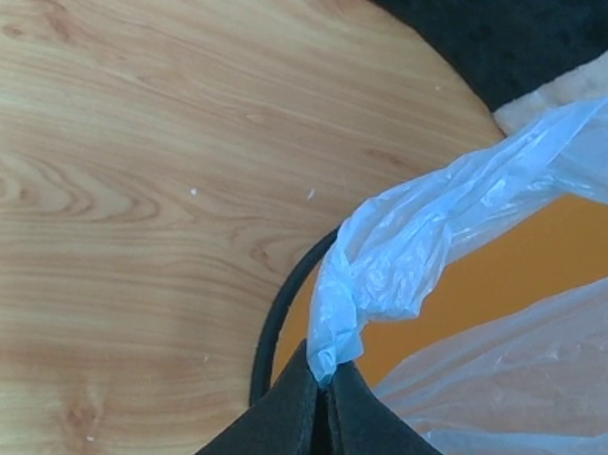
Is the surface at (381, 451) nearer the camera than the bag at (375, 272), or is it the reverse?
surface at (381, 451)
What depth would a depth sensor at the camera report for the surface at (207, 13)? In centimetres, please. Leave out the unit.
35.0
What's the camera depth reading for the surface at (44, 64)? In centimetres, please. Leave out the unit.
30.1
the surface at (454, 20) further than 21cm from cam
yes
Between the surface at (98, 13) and the bag at (375, 272), how far is it? In centimetres, please. Leave out the unit.
23.6
Tell me the distance between the camera and the surface at (120, 427). In centimetres, please. Leave out the unit.
27.2
the surface at (53, 376) further from lens than the surface at (98, 13)
no
